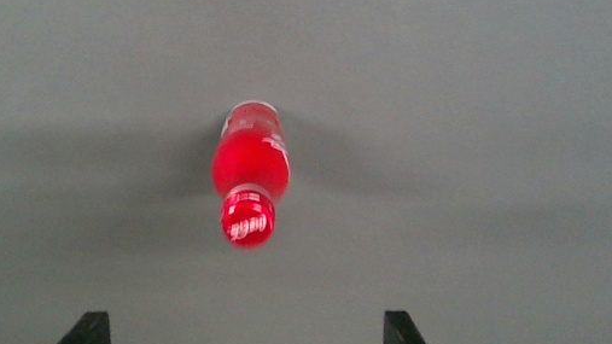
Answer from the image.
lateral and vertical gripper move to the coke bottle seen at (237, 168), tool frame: 0.9 centimetres left, 3.6 centimetres up
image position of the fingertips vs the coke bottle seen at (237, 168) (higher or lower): lower
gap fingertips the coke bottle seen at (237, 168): 10.9 centimetres
